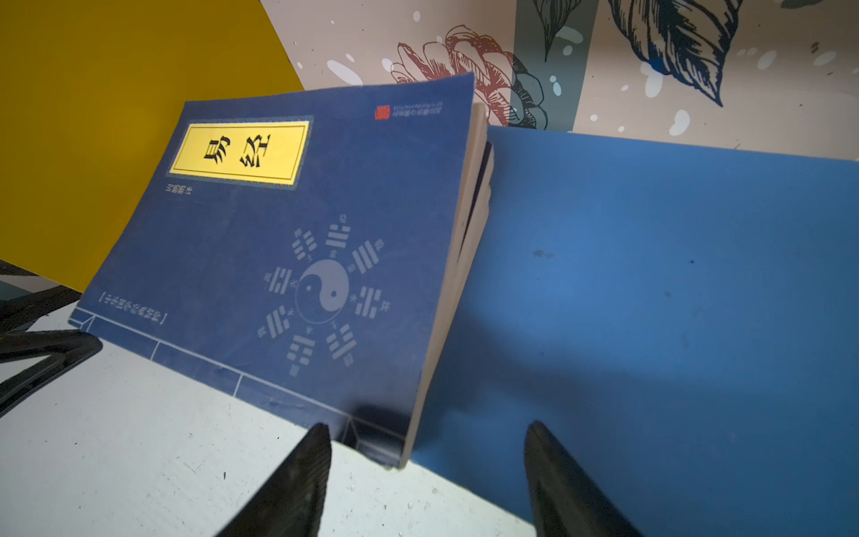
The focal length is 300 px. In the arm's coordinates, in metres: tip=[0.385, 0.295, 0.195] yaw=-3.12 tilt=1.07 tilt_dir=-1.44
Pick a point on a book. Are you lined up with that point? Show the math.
Book: pixel (282, 274)
Spot straight below the gripper: (442, 447)
Gap right in the picture: about -0.062 m
Gap up in the picture: about 0.059 m
Picture right, in the arm's axes = (cos(yaw), sin(yaw)) = (cos(-3.12), sin(-3.12)) = (-1.000, -0.022)
Picture up, in the arm's axes = (-sin(yaw), cos(yaw)) = (0.022, -1.000)
Move = gap right * picture right + gap up * picture up = -0.062 * (-1.000, -0.022) + 0.059 * (0.022, -1.000) = (0.063, -0.058) m
Target = tip + move = (0.385, 0.295) + (0.063, -0.058) = (0.448, 0.237) m
Length of the move = sqrt(0.063^2 + (-0.058)^2) = 0.086 m
Lined up (within 0.02 m)? 0.086 >= 0.02, so no
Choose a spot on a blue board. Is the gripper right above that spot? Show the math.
Blue board: pixel (657, 314)
Spot straight below the gripper: (442, 447)
Gap right in the picture: about 0.099 m
Gap up in the picture: about 0.046 m
Picture right, in the arm's axes = (cos(yaw), sin(yaw)) = (cos(-3.12), sin(-3.12)) = (-1.000, -0.022)
Picture up, in the arm's axes = (-sin(yaw), cos(yaw)) = (0.022, -1.000)
Move = gap right * picture right + gap up * picture up = 0.099 * (-1.000, -0.022) + 0.046 * (0.022, -1.000) = (-0.098, -0.048) m
Target = tip + move = (0.385, 0.295) + (-0.098, -0.048) = (0.287, 0.247) m
Length of the move = sqrt((-0.098)^2 + (-0.048)^2) = 0.109 m
Lined up (within 0.02 m)? 0.109 >= 0.02, so no
